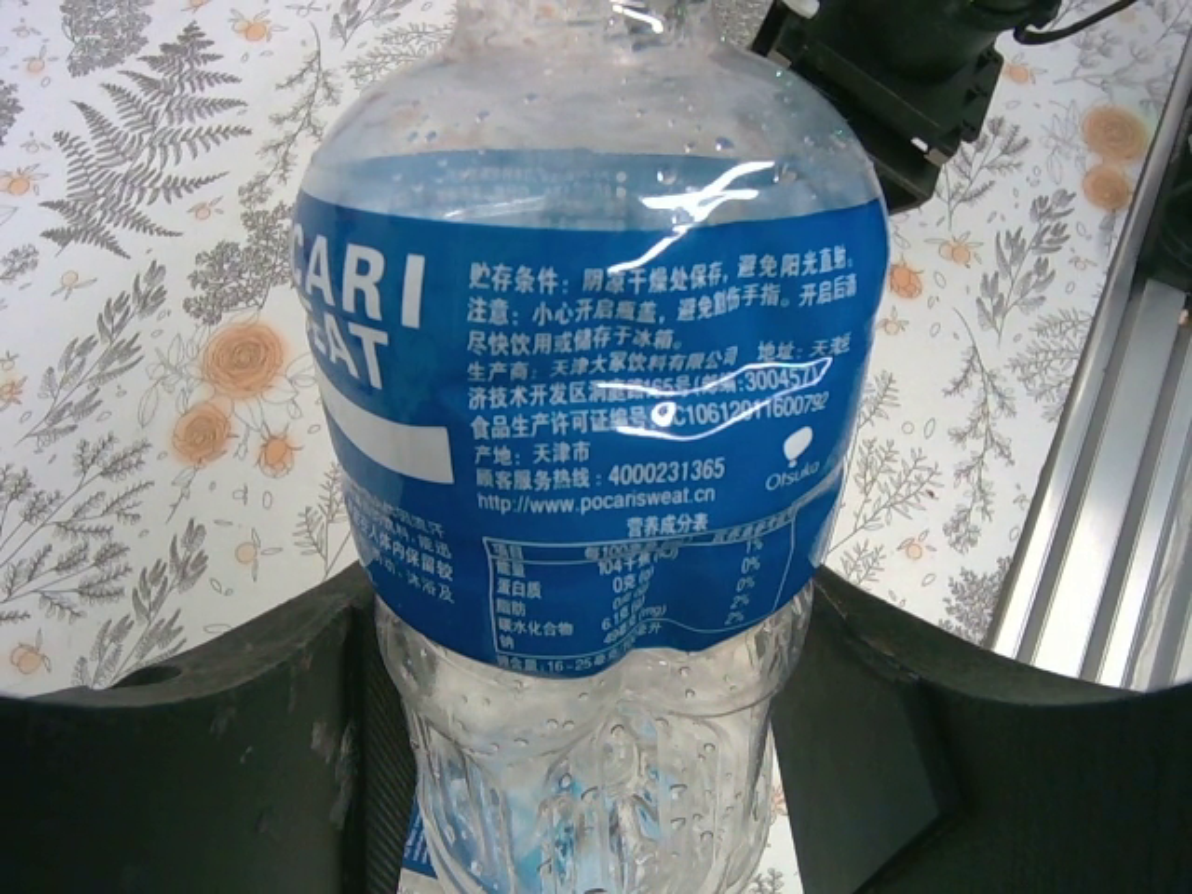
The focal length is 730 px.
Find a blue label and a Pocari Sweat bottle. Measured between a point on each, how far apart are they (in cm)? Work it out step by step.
Blue label: at (589, 427), depth ≈ 6.4 cm
Pocari Sweat bottle: at (589, 241), depth ≈ 5.9 cm
Gap across the image ≈ 1.5 cm
Depth gap = 6.4 - 5.9 = 0.5 cm
Distance = √(gap across the image² + depth gap²) = √(1.5² + 0.5²) = 1.6 cm
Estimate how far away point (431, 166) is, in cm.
6.5
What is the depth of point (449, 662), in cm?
8.5
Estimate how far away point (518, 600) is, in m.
0.072
